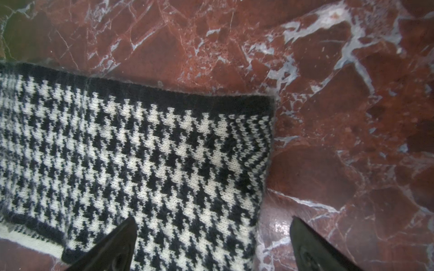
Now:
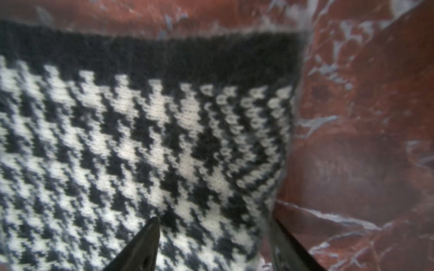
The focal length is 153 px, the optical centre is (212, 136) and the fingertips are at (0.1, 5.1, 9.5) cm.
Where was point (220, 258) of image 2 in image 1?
[233, 224]
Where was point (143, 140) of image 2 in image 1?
[193, 144]
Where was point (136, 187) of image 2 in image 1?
[182, 174]
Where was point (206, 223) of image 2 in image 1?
[224, 196]
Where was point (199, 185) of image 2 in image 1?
[223, 168]
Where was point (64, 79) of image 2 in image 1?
[158, 111]
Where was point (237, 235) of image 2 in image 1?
[244, 202]
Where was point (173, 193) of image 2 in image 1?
[205, 177]
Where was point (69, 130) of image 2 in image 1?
[150, 137]
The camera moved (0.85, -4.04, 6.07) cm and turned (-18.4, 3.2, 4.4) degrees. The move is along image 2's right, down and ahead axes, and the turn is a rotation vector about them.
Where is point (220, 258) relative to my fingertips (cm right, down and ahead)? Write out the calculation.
In image 1: (233, 224)
Lens distortion: small
With the camera's turn undone = (233, 224) rotated by (18.4, -3.2, -4.4) degrees = (227, 166)
Disparity in y = 166 - 258 = -92 px
Pixels from centre = 166 - 136 = 30 px
Depth = (focal length * move down - pixels from centre * move ahead) / disparity = (153 * (-4.04) - 30 * 6.07) / (-92) = (-618.12 - 182.1) / (-92) = -800.22 / (-92) = 8.7 cm
Right of the camera: about 0.5 cm
Down from the camera: about 6.5 cm
Offset = (right, down, depth) - fingertips = (0.5, 6.5, 8.7) - (0.1, 5.1, 9.5) = (0.4, 1.4, -0.8) cm
Between the fingers? yes
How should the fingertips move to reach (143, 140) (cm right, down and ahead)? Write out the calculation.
In image 1: (193, 144)
Lens distortion: small
With the camera's turn undone = (193, 144) rotated by (18.4, -3.2, -4.4) degrees = (182, 96)
Disparity in y = 96 - 140 = -44 px
Pixels from centre = 96 - 136 = -40 px
Depth = (focal length * move down - pixels from centre * move ahead) / disparity = (153 * (-4.04) - (-40) * 6.07) / (-44) = (-618.12 - (-242.8)) / (-44) = -375.32 / (-44) = 8.5 cm
Right of the camera = (x - centre x) * depth / focal length = (143 - 212) * 8.5 / 153 = -3.8 cm
Down from the camera = (y - centre y) * depth / focal length = (140 - 136) * 8.5 / 153 = 0.2 cm
Offset = (right, down, depth) - fingertips = (-3.8, 0.2, 8.5) - (0.1, 5.1, 9.5) = (-3.9, -4.9, -1.0) cm
Between the fingers? no
